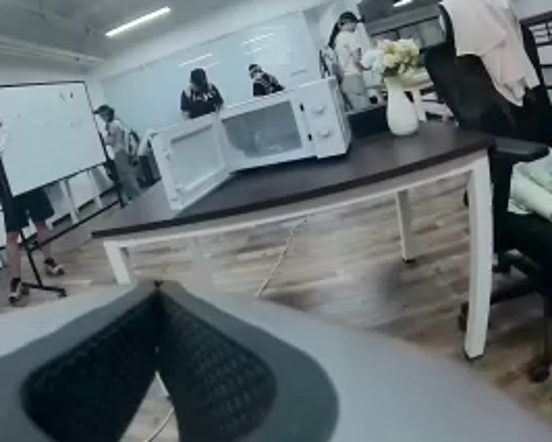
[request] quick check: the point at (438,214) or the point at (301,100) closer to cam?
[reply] the point at (301,100)
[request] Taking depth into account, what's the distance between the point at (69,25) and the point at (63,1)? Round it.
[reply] 0.6 m
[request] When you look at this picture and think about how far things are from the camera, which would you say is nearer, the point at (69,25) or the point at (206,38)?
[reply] the point at (69,25)
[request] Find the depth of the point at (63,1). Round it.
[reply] 3.7 m
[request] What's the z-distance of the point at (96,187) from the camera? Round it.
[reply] 4.4 m
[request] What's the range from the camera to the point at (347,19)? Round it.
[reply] 2.9 m
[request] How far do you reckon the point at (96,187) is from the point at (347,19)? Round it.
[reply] 4.2 m
